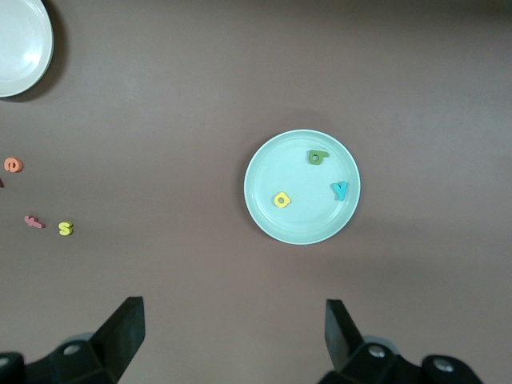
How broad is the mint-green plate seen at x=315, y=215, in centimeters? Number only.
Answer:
19.9
